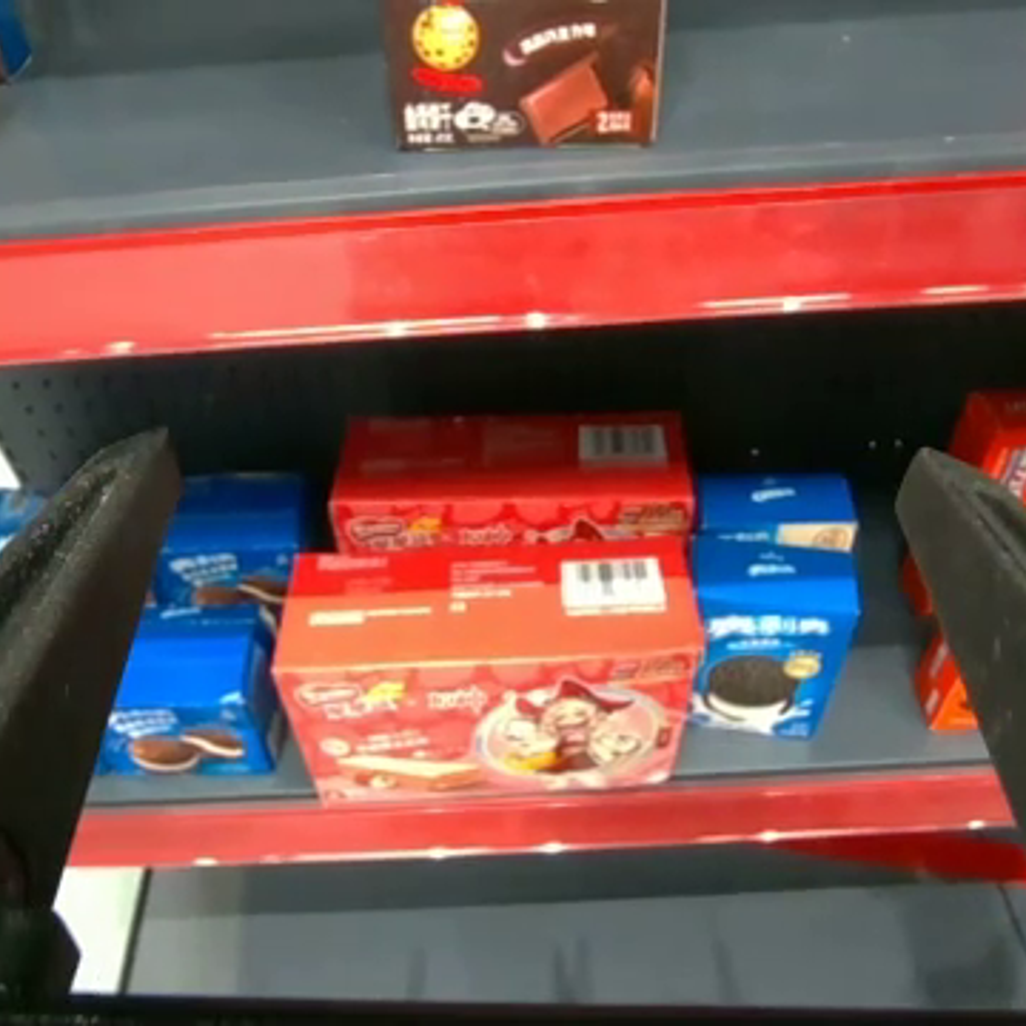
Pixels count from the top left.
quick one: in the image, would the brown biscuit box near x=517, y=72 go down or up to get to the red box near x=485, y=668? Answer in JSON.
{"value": "down"}

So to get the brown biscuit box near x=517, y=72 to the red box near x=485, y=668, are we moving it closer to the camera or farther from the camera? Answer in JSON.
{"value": "farther"}

